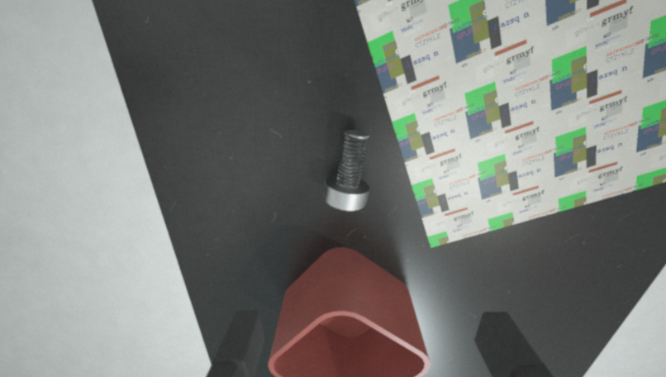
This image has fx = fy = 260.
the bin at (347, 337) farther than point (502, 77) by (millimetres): 135
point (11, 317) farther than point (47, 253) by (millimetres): 201
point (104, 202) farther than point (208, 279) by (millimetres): 705
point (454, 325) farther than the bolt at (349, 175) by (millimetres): 115
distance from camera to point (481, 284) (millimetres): 293
